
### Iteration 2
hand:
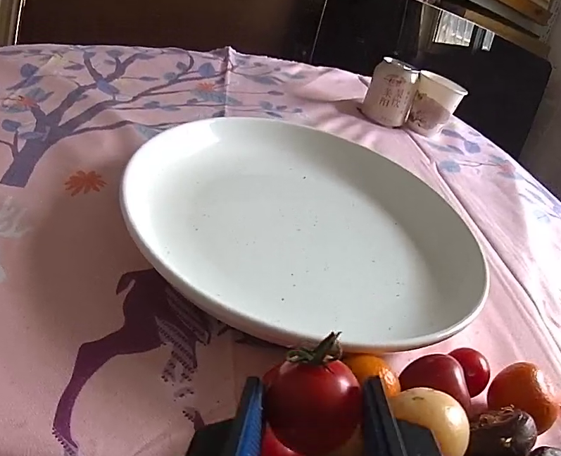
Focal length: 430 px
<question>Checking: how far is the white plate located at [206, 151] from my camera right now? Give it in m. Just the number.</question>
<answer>0.342</answer>
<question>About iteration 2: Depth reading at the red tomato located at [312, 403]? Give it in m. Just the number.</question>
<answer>0.114</answer>
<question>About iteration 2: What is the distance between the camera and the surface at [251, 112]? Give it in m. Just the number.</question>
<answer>0.499</answer>

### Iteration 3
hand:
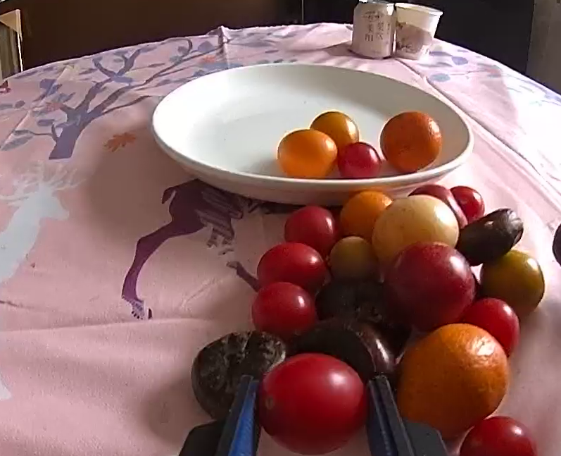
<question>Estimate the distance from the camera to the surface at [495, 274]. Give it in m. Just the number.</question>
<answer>0.195</answer>

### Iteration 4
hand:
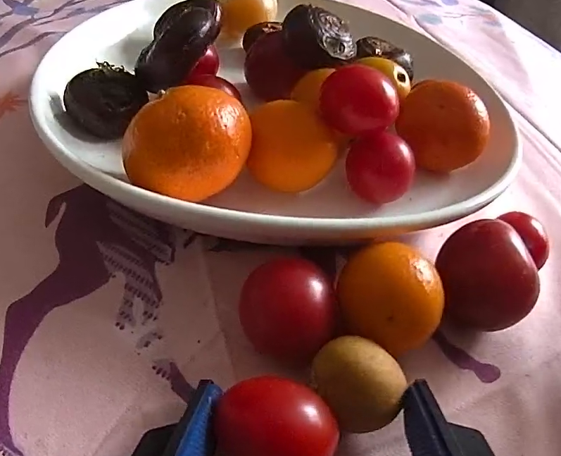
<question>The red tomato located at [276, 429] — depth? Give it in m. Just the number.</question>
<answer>0.096</answer>
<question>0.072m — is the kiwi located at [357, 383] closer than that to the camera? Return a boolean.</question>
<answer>False</answer>
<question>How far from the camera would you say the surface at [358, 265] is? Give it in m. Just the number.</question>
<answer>0.132</answer>
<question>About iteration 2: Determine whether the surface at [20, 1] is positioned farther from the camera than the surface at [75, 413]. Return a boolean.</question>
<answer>True</answer>
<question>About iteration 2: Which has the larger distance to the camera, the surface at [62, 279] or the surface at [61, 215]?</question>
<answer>surface at [61, 215]</answer>
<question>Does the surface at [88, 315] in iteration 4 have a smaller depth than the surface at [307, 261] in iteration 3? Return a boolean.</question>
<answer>True</answer>
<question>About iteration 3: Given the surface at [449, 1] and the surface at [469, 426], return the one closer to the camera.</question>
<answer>surface at [469, 426]</answer>
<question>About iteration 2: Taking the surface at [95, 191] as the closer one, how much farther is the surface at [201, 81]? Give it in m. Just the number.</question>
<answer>0.253</answer>
